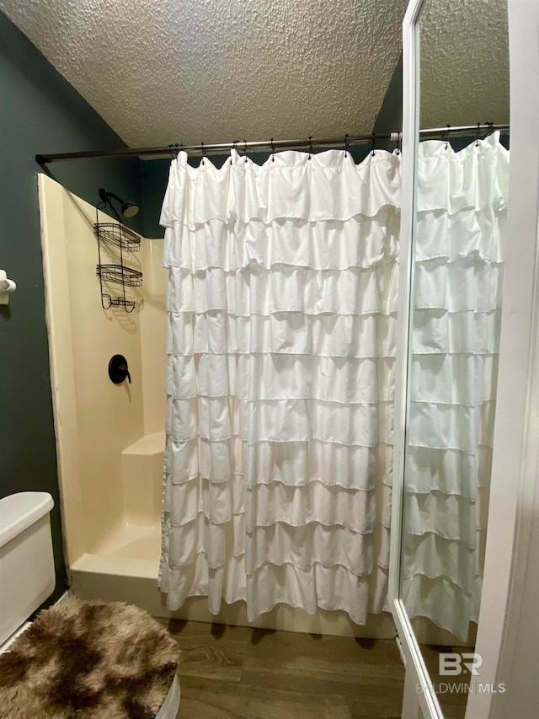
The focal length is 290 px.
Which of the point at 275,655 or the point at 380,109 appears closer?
the point at 275,655

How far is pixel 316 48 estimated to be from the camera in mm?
1105

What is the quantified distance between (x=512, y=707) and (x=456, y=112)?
122 centimetres

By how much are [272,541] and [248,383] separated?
68 cm

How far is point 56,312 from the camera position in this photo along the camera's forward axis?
1.20 metres

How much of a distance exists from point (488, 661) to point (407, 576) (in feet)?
1.46

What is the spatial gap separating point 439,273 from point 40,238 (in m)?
1.47

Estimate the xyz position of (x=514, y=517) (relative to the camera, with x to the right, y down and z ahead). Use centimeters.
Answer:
(34, 22, 39)

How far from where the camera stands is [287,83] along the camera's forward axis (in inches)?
49.6

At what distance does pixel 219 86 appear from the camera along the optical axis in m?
1.28

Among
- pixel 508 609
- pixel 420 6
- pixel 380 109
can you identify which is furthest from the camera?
pixel 380 109

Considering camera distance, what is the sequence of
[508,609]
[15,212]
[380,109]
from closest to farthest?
1. [508,609]
2. [15,212]
3. [380,109]

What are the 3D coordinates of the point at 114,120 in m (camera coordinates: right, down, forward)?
(-0.82, -1.26, 1.51)

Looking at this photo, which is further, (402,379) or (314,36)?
(314,36)

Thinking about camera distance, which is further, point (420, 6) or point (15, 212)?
point (15, 212)

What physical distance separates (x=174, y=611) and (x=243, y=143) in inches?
80.3

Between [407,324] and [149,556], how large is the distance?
5.45ft

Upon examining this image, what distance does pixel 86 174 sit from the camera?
1.39m

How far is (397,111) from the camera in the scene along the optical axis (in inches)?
47.5

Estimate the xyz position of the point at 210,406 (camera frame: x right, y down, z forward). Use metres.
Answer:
(-0.24, 0.19, 1.17)

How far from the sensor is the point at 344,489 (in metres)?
1.15

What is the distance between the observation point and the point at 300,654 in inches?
46.8

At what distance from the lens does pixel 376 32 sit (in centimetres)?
105
